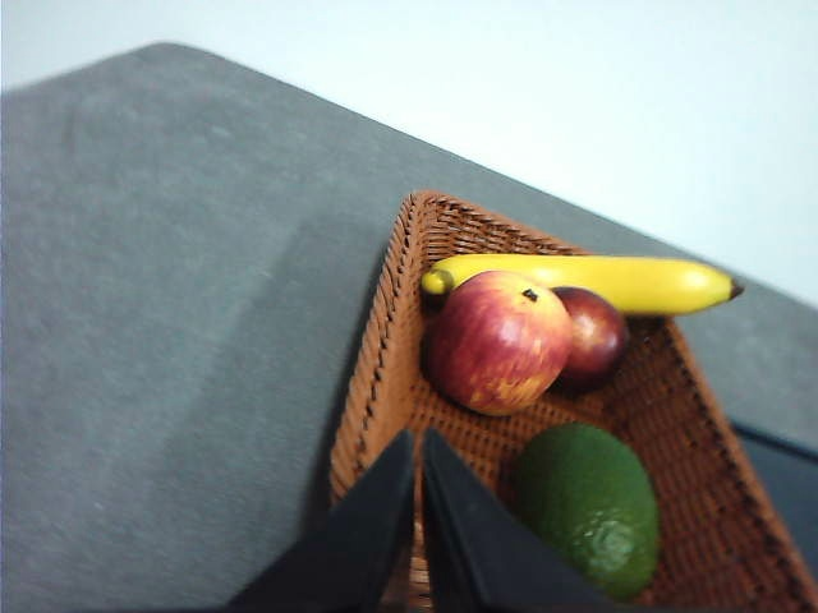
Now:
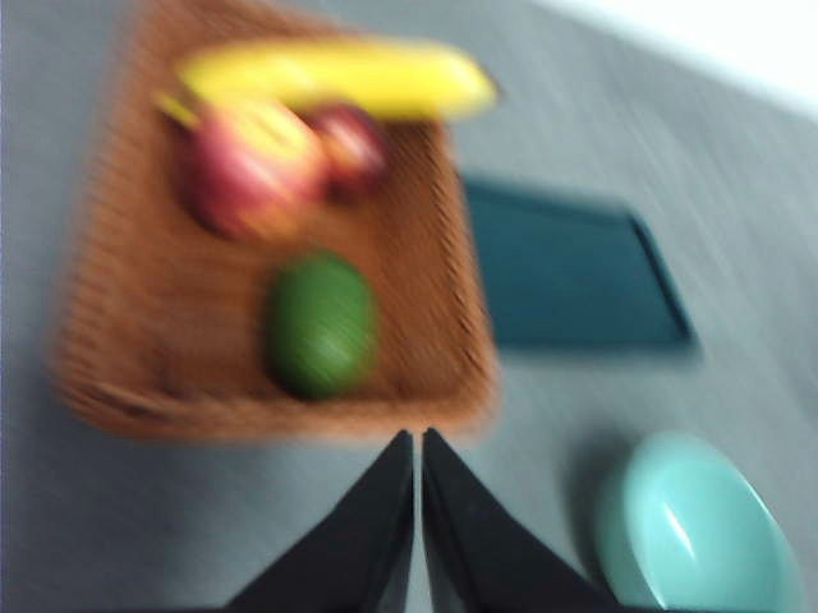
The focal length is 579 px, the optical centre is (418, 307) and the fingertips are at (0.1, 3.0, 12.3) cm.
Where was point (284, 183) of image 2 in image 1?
[534, 342]
